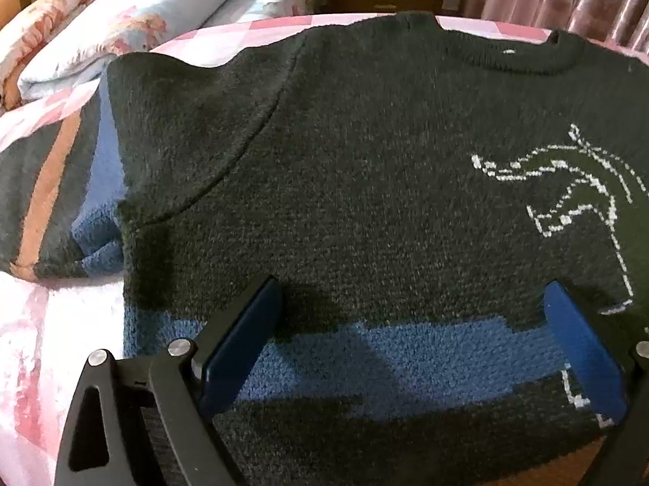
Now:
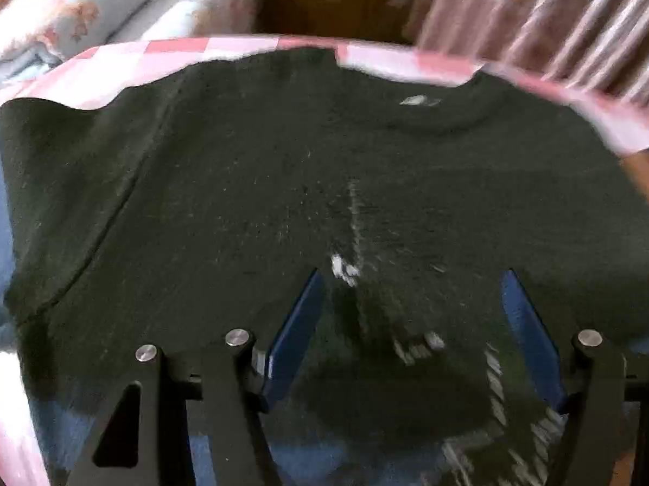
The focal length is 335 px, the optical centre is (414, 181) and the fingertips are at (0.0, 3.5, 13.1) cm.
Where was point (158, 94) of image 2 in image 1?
[280, 50]
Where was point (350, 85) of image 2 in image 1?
[454, 39]
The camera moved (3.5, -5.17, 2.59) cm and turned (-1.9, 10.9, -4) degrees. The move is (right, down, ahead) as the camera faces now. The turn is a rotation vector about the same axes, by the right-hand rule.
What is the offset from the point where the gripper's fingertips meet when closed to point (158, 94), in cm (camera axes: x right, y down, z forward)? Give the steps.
Match in image 1: (280, 50)
Lens distortion: noticeable, but triangulation still works here
With the camera's turn undone = (280, 50) rotated by (1.9, -10.9, 4) degrees = (208, 10)
Parallax in y = 10 − 94 = -84 px
Pixels from centre = 10 − 181 = -171 px
Depth = (focal length × move down − pixels from centre × move ahead) / parallax = (335 × (-5.17) − (-171) × 2.59) / (-84) = (-1731.95 − (-442.89)) / (-84) = -1289.06 / (-84) = 15.3 cm
Right of the camera ≈ -15.4 cm
Down from the camera ≈ -5.3 cm
Offset = (right, down, depth) − fingertips = (-15.4, -5.3, 15.3) − (0.0, 3.5, 13.1) = (-15.4, -8.8, 2.2) cm
Between the fingers? no
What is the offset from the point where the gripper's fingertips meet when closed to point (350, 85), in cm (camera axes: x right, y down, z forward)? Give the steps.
Match in image 1: (454, 39)
Lens distortion: too large to triangulate
Depth ≈ 20.8 cm
Right of the camera ≈ -4.1 cm
Down from the camera ≈ -6.2 cm
Offset = (right, down, depth) − fingertips = (-4.1, -6.2, 20.8) − (0.0, 3.5, 13.1) = (-4.1, -9.7, 7.7) cm
Between the fingers? no
